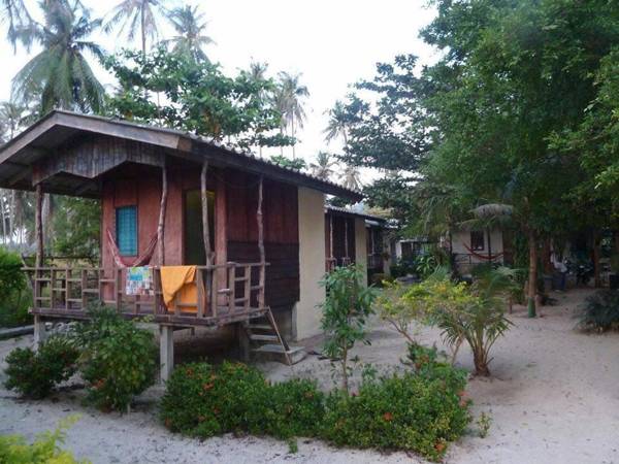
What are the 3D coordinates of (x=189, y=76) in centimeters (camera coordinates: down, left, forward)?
(-584, 452, 1855)

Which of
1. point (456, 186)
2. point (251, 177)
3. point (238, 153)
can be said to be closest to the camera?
point (238, 153)

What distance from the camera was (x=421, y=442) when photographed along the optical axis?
510cm

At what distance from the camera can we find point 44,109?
22172mm

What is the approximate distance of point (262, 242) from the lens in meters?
9.47

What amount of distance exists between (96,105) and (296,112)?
75.1 feet

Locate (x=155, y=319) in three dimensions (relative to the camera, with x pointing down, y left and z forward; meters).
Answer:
(1.35, 2.39, 7.65)

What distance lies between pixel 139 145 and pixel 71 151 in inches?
70.7

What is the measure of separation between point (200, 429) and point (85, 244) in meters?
12.1

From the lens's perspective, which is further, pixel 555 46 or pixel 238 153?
pixel 238 153

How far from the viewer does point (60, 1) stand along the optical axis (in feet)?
74.9

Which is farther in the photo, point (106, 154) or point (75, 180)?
point (75, 180)

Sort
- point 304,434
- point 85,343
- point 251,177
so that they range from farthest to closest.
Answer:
point 251,177 → point 85,343 → point 304,434

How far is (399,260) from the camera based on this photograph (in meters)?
29.1

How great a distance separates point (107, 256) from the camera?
1054 centimetres

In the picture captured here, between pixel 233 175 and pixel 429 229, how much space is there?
33.7 ft

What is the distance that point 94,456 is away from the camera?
5273mm

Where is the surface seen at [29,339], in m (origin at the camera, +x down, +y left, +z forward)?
(2.94, 7.64, 13.45)

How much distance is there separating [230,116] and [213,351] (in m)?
10.1

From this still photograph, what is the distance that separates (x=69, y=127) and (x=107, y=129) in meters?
1.04

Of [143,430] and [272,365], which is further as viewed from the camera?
[272,365]

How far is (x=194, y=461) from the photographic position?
5.13 metres

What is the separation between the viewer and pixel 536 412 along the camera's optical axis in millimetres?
6352
